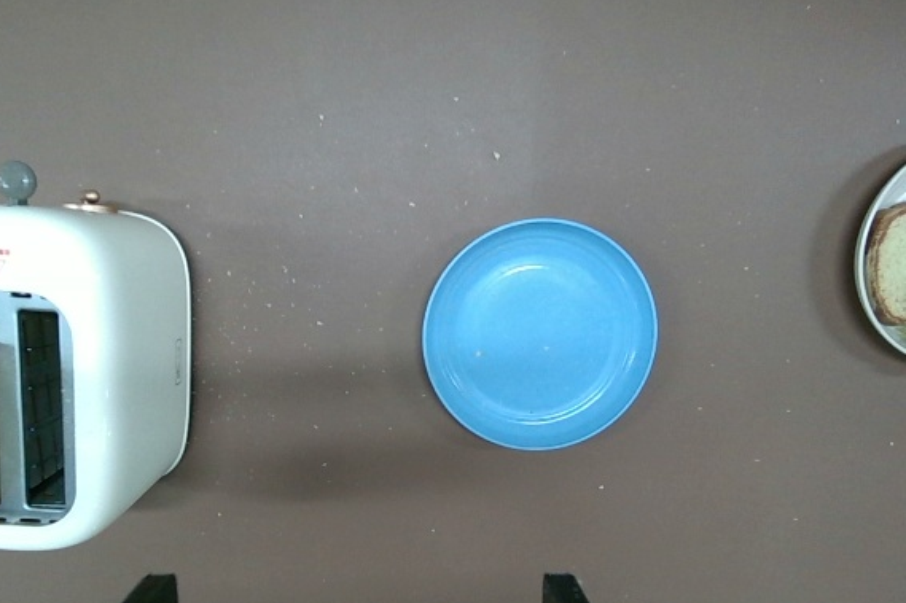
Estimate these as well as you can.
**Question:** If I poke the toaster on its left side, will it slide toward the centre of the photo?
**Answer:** yes

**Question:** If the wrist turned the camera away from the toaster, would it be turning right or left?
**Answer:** right

